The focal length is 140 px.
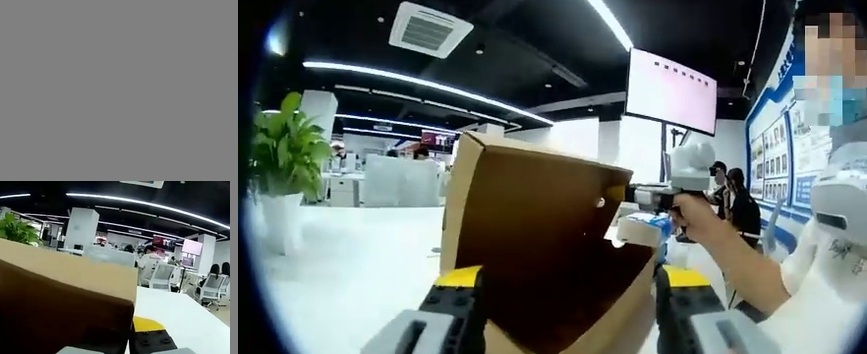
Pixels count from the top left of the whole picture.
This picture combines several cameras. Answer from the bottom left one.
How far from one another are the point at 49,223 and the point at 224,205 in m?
5.859

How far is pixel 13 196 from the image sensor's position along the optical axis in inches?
142.20

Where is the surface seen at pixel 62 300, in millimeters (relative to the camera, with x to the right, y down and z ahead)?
(-35, 22, 84)

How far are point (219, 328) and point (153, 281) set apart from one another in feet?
6.435

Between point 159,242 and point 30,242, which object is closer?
point 30,242

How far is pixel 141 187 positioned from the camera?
2930mm

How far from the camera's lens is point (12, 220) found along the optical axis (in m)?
0.520

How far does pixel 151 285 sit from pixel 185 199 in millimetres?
2491

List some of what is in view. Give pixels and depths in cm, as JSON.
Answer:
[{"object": "lid", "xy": [46, 290], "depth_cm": 8.4}]

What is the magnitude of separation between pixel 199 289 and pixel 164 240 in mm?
1504

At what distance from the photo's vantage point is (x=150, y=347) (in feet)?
0.229

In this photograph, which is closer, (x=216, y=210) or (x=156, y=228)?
(x=216, y=210)

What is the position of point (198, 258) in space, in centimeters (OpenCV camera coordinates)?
(323.6, -26.1, 458.7)

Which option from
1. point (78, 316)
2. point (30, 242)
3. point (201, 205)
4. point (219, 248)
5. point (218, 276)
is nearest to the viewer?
point (78, 316)

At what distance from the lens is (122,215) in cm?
444.6

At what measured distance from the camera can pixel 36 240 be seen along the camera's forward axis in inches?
25.34

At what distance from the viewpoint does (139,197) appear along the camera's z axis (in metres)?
3.490

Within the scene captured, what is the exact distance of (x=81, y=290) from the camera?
3.21 inches
